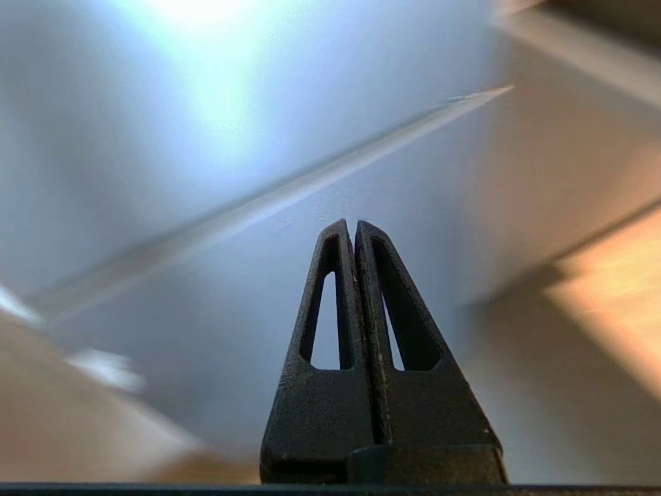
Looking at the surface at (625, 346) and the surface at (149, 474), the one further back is the surface at (625, 346).
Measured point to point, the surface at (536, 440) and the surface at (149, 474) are 866 millimetres apart.
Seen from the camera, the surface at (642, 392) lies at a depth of 1045 millimetres.
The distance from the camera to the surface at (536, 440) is 1022 millimetres.
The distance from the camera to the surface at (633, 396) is 1042 millimetres.
